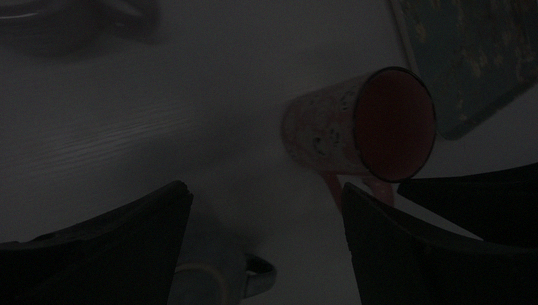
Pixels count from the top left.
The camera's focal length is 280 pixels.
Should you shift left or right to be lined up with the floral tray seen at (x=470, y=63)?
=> right
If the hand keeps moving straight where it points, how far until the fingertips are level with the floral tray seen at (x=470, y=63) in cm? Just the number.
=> 28.8
